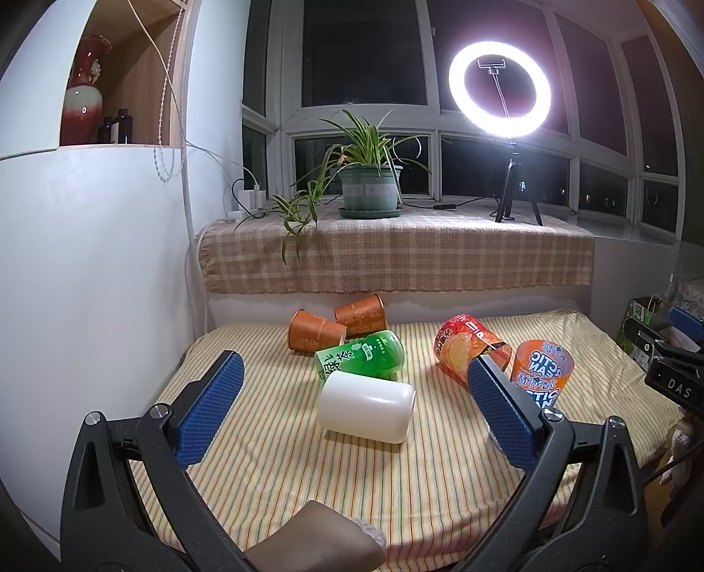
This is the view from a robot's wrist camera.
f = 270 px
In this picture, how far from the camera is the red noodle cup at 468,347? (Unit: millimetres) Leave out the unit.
330
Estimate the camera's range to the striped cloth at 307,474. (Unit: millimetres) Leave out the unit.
228
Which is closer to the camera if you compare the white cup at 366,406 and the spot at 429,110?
white cup at 366,406
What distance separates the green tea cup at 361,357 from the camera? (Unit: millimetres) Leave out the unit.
349
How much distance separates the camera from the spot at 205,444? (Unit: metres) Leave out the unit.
0.068
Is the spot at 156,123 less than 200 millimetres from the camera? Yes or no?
no
